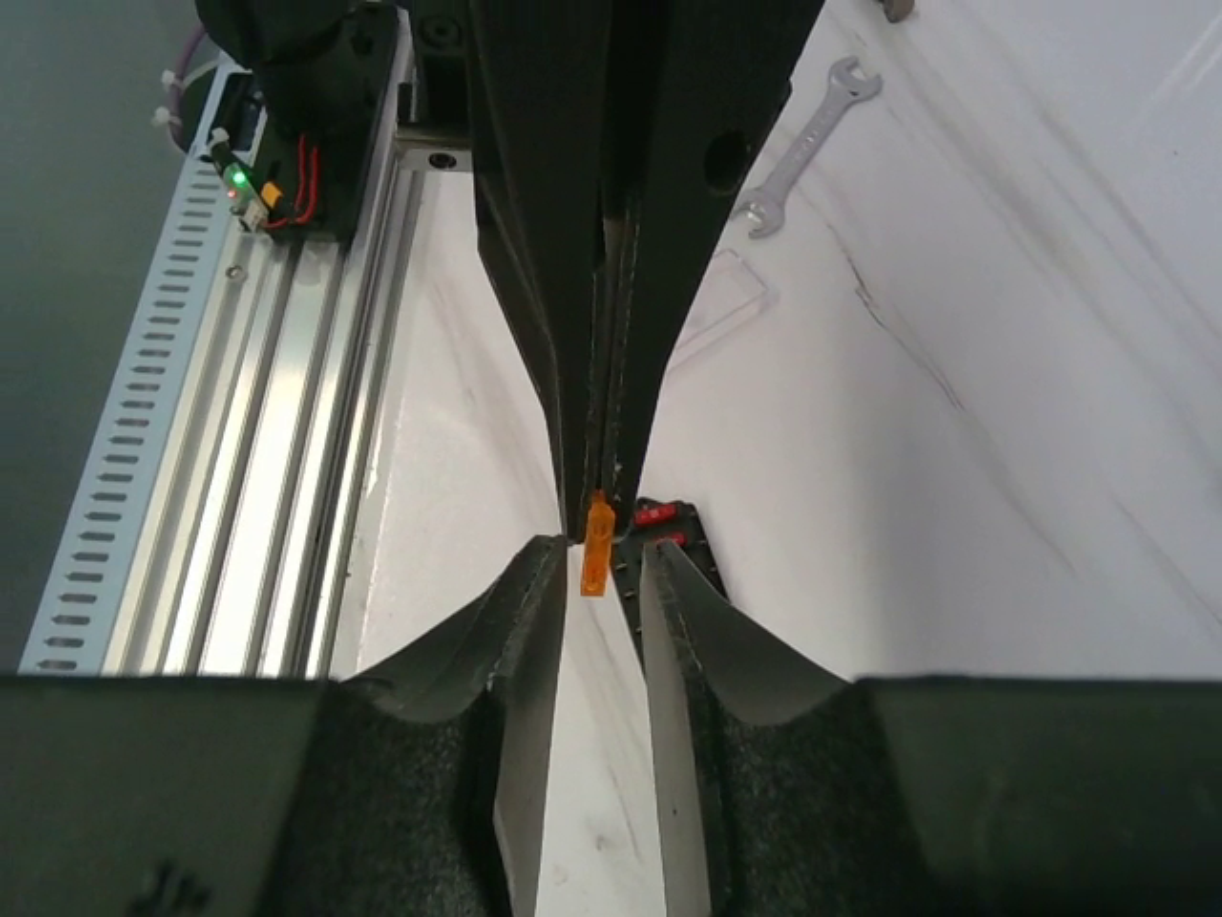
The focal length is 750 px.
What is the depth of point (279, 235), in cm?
45.0
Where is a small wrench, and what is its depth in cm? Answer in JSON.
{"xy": [760, 201], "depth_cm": 47.5}
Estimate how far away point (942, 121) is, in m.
0.508
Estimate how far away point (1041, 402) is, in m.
0.431
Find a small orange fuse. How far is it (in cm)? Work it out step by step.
Location: (600, 524)
Endpoints: (593, 594), (603, 497)
Span in the image = sqrt((603 - 593)**2 + (594 - 497)**2) = 98 px
Actual span ~ 2.1 cm
Depth = focal length * actual span / span in the image = 750 * 2.1 / 98 = 16.1 cm
